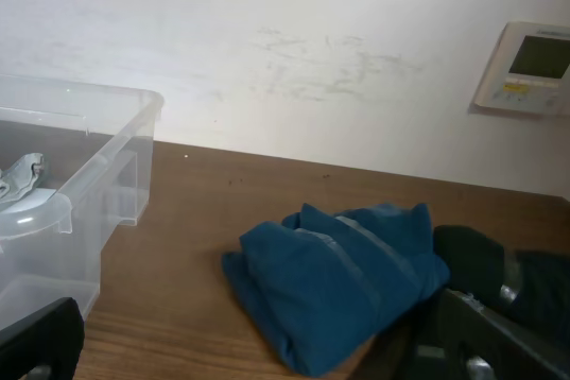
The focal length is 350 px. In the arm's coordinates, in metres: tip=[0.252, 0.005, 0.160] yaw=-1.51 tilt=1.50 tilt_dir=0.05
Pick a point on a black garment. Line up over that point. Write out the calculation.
Black garment: at (549, 306)
Spot straight below the gripper: below the picture
Error right in the picture ≈ 0.306 m
Error up in the picture ≈ 0.165 m
Picture right, in the arm's axes = (cos(yaw), sin(yaw)) = (cos(-1.51), sin(-1.51)) = (0.061, -0.998)
Picture up, in the arm's axes = (-sin(yaw), cos(yaw)) = (0.998, 0.061)
Move = error right × picture right + error up × picture up = 0.306 × (0.061, -0.998) + 0.165 × (0.998, 0.061) = (0.183, -0.295) m
Target = tip + move = (0.252, 0.005) + (0.183, -0.295) = (0.435, -0.290) m
Distance to move = √(0.183² + (-0.295)²) = 0.347 m
Lined up already (within 0.02 m)? 0.347 ≥ 0.02, so no
